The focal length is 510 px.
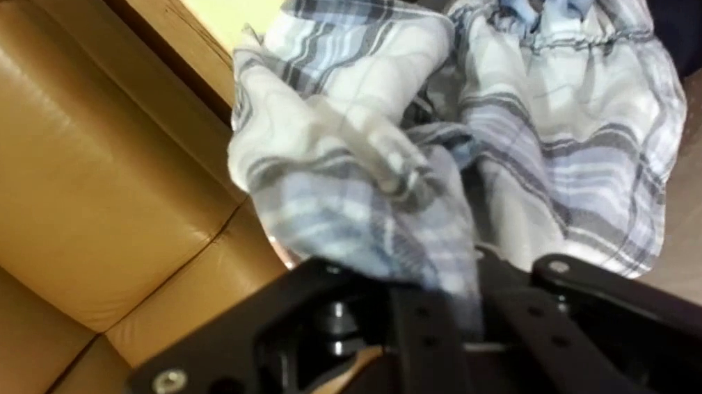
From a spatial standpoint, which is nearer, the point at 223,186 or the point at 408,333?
the point at 408,333

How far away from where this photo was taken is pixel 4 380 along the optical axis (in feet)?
3.386

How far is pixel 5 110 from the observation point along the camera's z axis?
935 millimetres

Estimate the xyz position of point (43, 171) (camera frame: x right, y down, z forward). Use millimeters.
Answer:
(-609, -51, 980)

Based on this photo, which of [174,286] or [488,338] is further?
[174,286]

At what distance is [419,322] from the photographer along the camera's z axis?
0.096m

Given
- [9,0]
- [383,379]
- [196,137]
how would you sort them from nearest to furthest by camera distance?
[383,379], [9,0], [196,137]

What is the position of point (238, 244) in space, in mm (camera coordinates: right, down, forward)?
(-226, 97, 1020)

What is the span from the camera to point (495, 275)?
12.3 cm

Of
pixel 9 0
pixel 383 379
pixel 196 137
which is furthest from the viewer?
pixel 196 137

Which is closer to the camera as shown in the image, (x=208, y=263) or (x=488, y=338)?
(x=488, y=338)

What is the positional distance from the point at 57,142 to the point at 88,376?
0.554 metres

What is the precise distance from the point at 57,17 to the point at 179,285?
59.9cm

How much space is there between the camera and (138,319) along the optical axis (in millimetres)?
1134

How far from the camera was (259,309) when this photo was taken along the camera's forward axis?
10.5 centimetres

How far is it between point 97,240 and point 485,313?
1080 mm

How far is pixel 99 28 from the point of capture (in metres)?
1.078

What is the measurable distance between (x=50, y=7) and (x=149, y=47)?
235 mm

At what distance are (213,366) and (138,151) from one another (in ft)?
3.174

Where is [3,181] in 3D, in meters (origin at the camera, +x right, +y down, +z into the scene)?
(-0.712, -0.031, 1.012)

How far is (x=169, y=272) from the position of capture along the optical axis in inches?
40.98

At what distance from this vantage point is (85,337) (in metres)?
1.185

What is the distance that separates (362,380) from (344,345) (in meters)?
0.034
